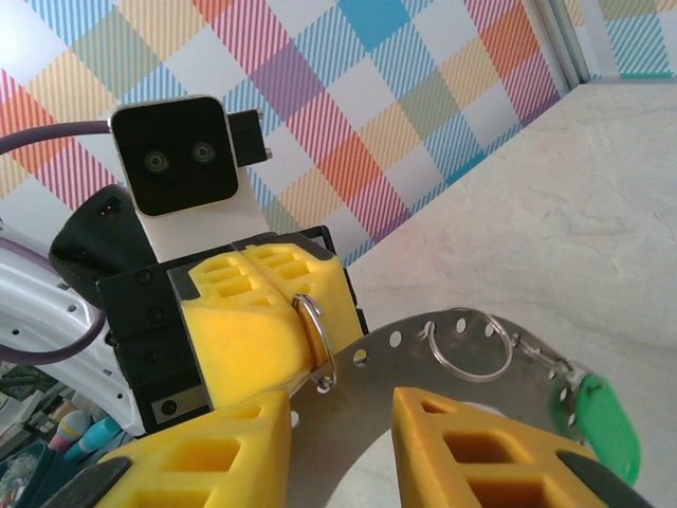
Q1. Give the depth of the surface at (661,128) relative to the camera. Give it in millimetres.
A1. 503 millimetres

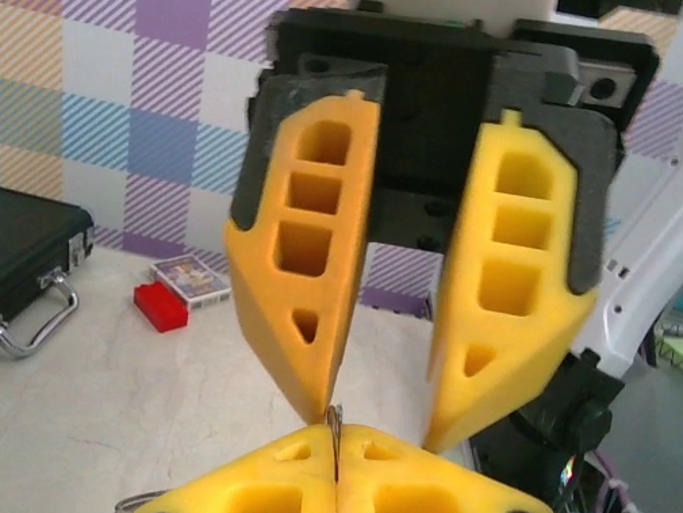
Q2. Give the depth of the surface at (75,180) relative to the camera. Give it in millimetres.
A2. 714 millimetres

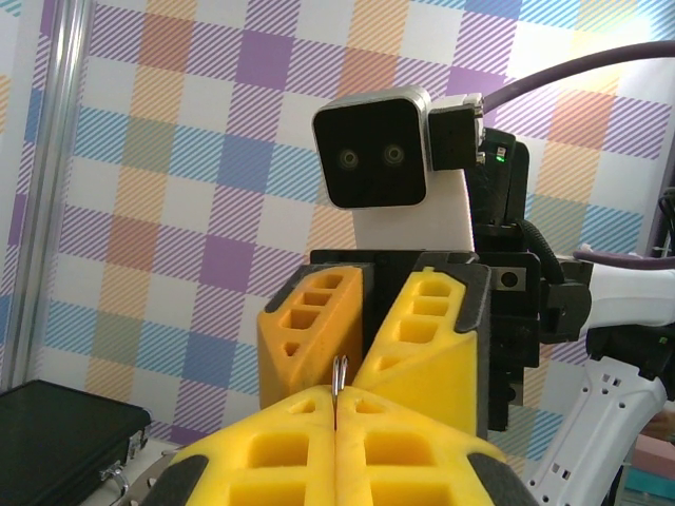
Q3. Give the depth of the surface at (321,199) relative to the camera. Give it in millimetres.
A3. 706 millimetres

